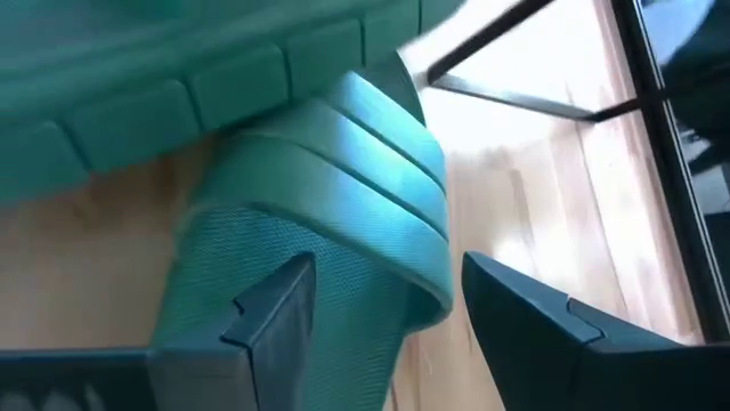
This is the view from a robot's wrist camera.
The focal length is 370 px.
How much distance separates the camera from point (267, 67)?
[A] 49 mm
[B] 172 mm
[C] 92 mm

C

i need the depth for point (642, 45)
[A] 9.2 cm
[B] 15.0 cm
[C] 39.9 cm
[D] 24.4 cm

C

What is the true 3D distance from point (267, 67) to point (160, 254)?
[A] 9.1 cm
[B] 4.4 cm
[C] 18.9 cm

A

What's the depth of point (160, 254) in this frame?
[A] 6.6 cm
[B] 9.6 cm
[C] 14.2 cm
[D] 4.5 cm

C

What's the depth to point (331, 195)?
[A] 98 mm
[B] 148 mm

A

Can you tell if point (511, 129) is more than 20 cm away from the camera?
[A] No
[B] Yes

B

